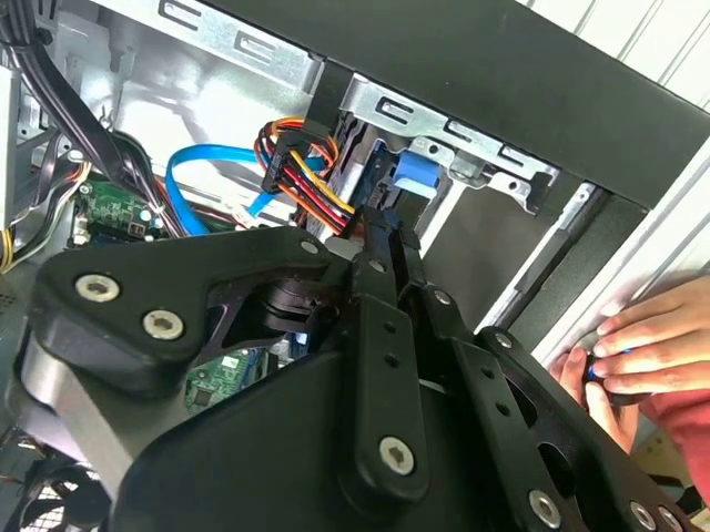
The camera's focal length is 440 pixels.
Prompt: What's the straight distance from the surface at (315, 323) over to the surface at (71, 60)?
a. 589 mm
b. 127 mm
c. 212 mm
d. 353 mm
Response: c.

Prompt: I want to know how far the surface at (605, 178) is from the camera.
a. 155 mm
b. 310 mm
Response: a.

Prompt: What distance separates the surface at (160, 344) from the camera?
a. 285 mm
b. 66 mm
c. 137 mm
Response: b.

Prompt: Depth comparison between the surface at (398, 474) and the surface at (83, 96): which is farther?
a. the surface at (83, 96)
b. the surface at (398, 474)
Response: a.

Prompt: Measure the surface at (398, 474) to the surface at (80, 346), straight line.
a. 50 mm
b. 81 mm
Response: a.

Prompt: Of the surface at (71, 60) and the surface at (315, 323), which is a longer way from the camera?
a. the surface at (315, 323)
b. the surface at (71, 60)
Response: b.

